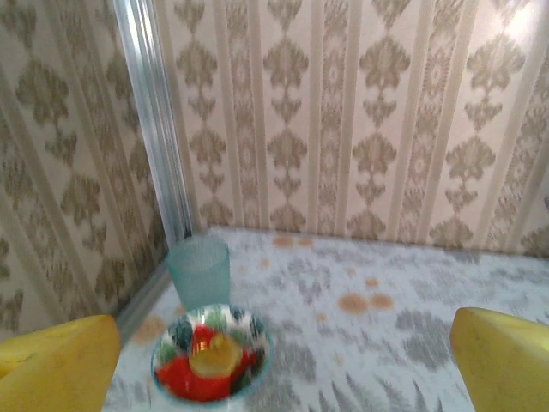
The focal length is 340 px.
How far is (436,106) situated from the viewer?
479 millimetres

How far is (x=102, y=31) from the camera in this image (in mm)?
448

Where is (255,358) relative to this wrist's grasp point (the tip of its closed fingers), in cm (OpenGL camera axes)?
(-2.6, -13.1, -26.9)

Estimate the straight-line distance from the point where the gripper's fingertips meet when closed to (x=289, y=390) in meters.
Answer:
0.315

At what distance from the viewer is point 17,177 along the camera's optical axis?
0.351 m

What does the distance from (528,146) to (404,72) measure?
0.210 m

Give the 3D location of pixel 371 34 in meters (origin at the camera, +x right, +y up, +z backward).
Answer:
(0.128, 0.235, -0.453)

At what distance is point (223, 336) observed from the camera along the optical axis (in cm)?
37.9

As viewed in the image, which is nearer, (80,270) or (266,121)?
(80,270)

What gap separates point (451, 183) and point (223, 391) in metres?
0.443

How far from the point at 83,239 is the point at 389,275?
0.446 metres

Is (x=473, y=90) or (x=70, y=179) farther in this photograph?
(x=473, y=90)

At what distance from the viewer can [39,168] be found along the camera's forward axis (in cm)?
37.5

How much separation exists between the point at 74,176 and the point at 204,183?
0.238 metres

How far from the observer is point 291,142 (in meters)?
0.554

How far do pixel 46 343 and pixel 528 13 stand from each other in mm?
557

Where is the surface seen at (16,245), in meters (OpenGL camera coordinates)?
(-0.281, -0.042, -0.356)

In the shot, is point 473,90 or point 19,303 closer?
point 19,303

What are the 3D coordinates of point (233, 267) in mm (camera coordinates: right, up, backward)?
(-72, -100, -548)

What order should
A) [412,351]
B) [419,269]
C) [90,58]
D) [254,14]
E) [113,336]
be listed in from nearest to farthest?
1. [113,336]
2. [412,351]
3. [90,58]
4. [254,14]
5. [419,269]

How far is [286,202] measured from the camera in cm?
61.0

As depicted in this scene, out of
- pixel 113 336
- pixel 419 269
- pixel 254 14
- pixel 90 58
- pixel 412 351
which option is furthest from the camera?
pixel 419 269

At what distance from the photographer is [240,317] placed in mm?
392

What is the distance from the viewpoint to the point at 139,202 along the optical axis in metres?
0.561

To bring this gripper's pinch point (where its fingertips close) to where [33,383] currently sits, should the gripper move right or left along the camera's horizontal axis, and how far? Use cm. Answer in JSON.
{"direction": "left", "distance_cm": 5.0}

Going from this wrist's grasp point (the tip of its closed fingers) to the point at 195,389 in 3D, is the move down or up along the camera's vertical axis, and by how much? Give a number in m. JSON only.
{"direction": "down", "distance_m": 0.140}

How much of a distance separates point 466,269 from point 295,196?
0.301m
